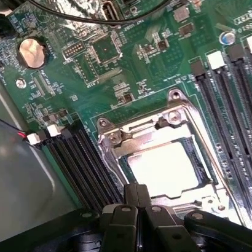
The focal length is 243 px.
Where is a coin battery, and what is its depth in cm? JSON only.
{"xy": [32, 51], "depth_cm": 16.8}
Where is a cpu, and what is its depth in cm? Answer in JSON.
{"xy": [164, 169], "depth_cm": 17.4}
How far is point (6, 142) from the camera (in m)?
0.180
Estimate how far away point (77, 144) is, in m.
0.190
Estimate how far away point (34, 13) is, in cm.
16.2
